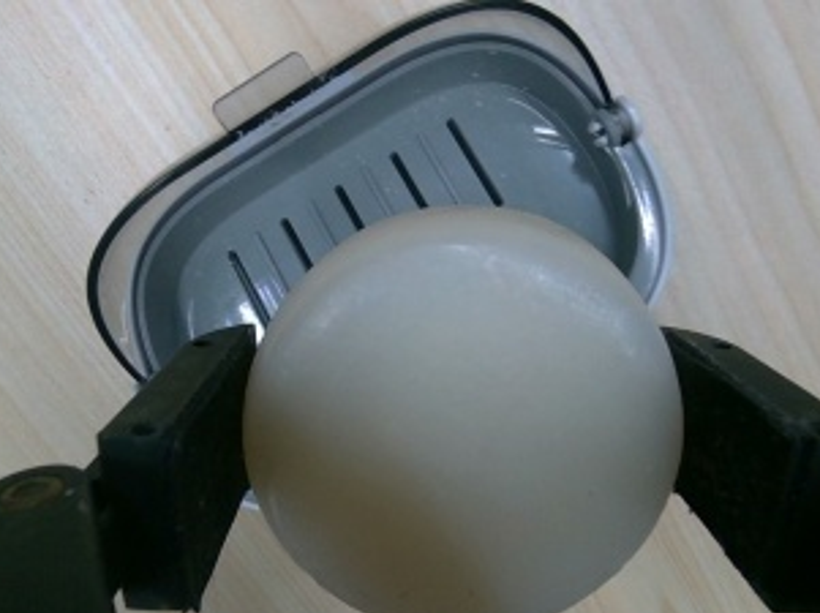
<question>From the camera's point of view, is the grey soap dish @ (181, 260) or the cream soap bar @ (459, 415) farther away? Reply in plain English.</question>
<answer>The grey soap dish lies farther out.</answer>
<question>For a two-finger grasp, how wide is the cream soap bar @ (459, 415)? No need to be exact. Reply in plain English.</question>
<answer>That'd be about 6 centimetres.</answer>
